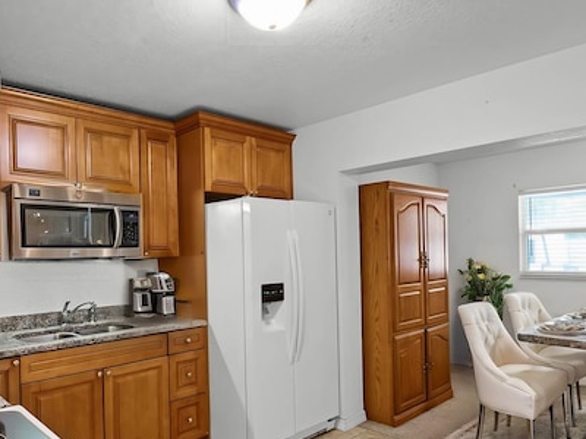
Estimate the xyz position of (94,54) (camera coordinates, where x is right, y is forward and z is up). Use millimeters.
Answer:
(-1011, 2263, 838)

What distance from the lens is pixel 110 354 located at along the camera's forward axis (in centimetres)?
257

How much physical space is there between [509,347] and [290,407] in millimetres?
1748

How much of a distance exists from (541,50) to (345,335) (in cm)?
224

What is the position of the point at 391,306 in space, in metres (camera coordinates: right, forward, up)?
(0.74, 3.70, -0.68)

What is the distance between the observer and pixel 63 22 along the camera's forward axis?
6.32 feet

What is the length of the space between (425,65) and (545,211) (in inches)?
124

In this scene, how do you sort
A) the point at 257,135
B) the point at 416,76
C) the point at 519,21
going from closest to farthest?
the point at 519,21 < the point at 416,76 < the point at 257,135

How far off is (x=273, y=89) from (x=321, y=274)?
1.40m

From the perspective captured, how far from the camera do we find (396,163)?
11.1ft

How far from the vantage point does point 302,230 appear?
11.1 ft

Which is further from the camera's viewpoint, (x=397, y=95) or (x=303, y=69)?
(x=397, y=95)

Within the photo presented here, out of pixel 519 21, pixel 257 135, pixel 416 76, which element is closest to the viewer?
pixel 519 21

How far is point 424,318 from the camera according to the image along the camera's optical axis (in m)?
4.10

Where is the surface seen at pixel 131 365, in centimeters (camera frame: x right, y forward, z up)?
(-99, 268, -89)

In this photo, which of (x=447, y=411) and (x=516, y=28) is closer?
(x=516, y=28)

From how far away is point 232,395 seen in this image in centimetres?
301

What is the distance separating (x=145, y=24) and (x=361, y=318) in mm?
2745

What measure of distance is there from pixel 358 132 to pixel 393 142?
307 millimetres

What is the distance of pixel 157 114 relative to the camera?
3.28 m

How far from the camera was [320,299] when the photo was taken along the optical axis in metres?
3.51

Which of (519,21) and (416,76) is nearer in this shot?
(519,21)

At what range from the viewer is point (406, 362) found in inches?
151
